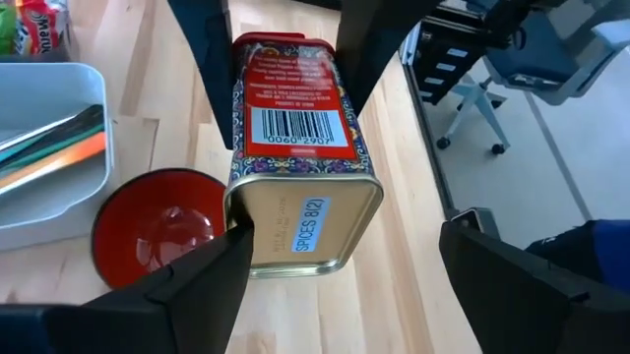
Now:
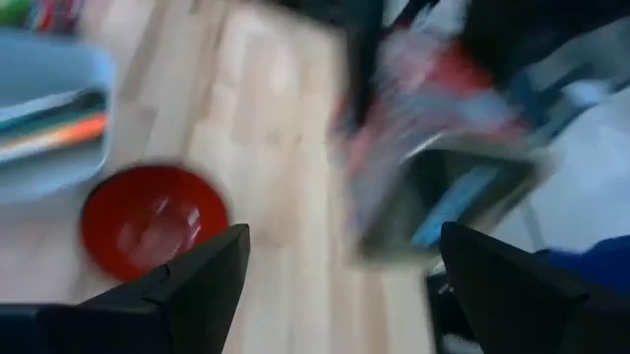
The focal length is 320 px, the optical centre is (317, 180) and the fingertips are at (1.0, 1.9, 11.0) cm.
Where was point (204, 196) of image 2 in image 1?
[215, 198]
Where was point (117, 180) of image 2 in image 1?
[123, 194]
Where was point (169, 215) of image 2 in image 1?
[183, 223]
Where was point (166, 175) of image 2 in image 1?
[174, 182]
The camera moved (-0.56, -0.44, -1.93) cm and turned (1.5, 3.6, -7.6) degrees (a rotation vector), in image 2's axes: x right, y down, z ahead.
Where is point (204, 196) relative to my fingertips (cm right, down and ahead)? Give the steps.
Match in image 1: (215, 198)
Lens distortion: small
Without the rotation = (215, 198) rotated by (-1.5, -3.6, 7.6) degrees = (190, 192)
Disparity in x = 190 - 204 = -14 px
Pixels from centre = 190 - 317 = -127 px
Depth = (focal length * move right - pixels from centre * move ahead) / disparity = (320 * (-0.56) - (-127) * (-1.93)) / (-14) = (-179.2 - 245.11) / (-14) = -424.31 / (-14) = 30.3 cm
Right of the camera = (x - centre x) * depth / focal length = (204 - 317) * 30.3 / 320 = -10.7 cm
Down from the camera = (y - centre y) * depth / focal length = (196 - 180) * 30.3 / 320 = 1.5 cm
Offset = (right, down, depth) - fingertips = (-10.7, 1.5, 30.3) - (1.0, 1.9, 11.0) = (-11.7, -0.4, 19.3) cm
Would the fingertips close on that exact spot? no
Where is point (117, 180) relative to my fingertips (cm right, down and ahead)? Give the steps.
Match in image 1: (123, 194)
Lens distortion: small
Without the rotation = (123, 194) rotated by (-1.5, -3.6, 7.6) degrees = (94, 175)
Disparity in x = 94 - 117 = -23 px
Pixels from centre = 94 - 317 = -223 px
Depth = (focal length * move right - pixels from centre * move ahead) / disparity = (320 * (-0.56) - (-223) * (-1.93)) / (-23) = (-179.2 - 430.39) / (-23) = -609.59 / (-23) = 26.5 cm
Right of the camera = (x - centre x) * depth / focal length = (117 - 317) * 26.5 / 320 = -16.6 cm
Down from the camera = (y - centre y) * depth / focal length = (180 - 180) * 26.5 / 320 = 0.0 cm
Offset = (right, down, depth) - fingertips = (-16.6, 0.0, 26.5) - (1.0, 1.9, 11.0) = (-17.6, -1.9, 15.5) cm
Would the fingertips close on that exact spot? no
